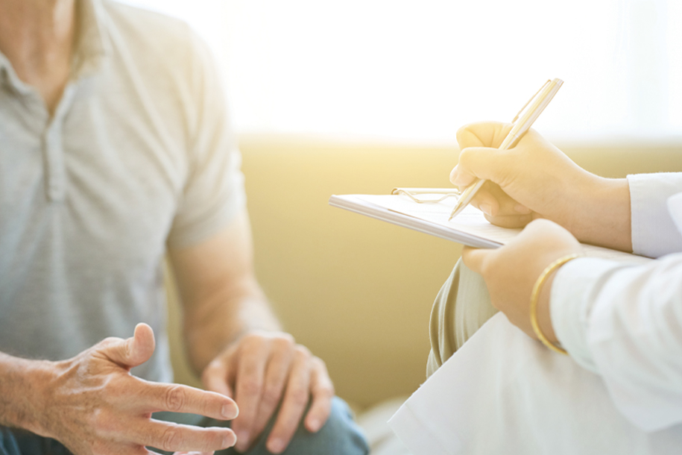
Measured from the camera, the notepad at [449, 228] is 48 cm away.
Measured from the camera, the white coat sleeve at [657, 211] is 57 cm away.
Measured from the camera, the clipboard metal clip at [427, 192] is 66 cm away.
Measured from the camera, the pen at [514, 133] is 56 cm away.
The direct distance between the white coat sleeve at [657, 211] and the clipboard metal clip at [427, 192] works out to 20 cm.
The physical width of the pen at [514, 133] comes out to 1 cm.
